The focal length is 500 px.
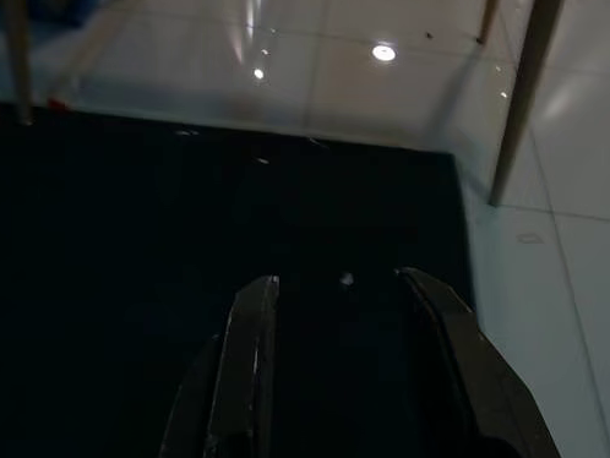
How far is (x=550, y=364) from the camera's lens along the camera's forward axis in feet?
2.716

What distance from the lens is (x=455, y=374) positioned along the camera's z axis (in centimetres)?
7.6

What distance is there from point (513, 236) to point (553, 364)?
25.3 cm

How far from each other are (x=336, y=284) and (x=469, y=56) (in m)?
0.812

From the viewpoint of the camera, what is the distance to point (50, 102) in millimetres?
1089

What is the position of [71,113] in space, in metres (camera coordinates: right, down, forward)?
(-0.507, -0.252, 1.075)

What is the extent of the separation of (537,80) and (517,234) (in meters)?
0.298

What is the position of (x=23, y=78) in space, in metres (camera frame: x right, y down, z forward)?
(-0.555, -0.296, 0.972)

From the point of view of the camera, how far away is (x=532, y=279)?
918mm

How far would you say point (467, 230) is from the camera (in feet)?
3.171

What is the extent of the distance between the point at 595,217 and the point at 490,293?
32.0cm

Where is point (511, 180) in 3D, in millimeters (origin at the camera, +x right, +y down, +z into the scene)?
(438, -103, 1061)

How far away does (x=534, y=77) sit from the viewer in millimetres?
830

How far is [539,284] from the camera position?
914mm

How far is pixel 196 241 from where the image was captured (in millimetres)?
898

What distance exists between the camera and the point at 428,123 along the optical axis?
3.760 ft

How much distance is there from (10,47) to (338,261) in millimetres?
728

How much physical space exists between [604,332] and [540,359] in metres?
0.138
